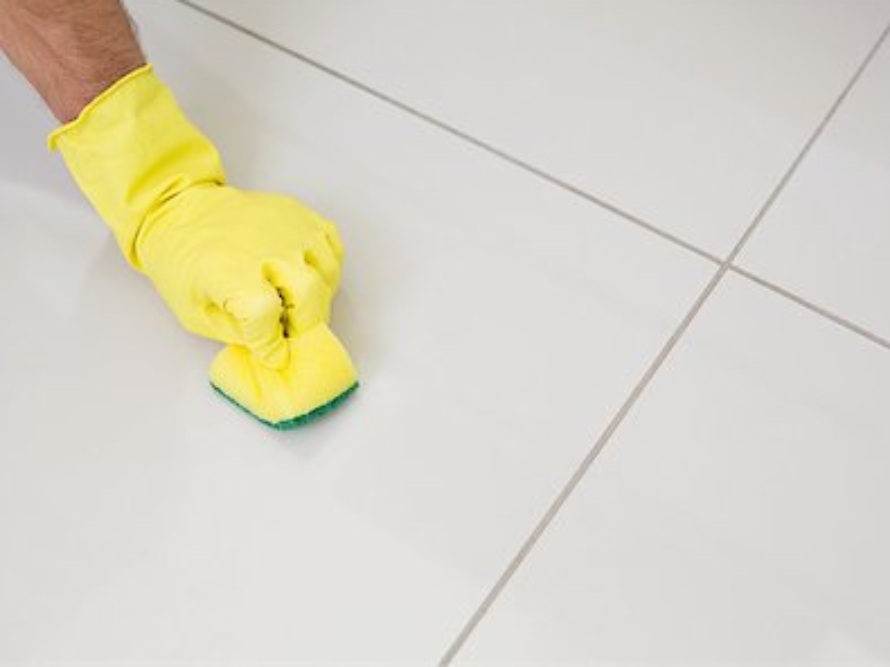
z offset the spot at <203, 21> from the spot at <291, 384> (m): 0.246
the yellow rubber glove located at <217, 251> to the green sponge located at <300, 418> dist (m): 0.119
camera-to-yellow rubber glove located at <217, 251> distance (m): 1.017
range to the green sponge located at <300, 418> (m): 1.008
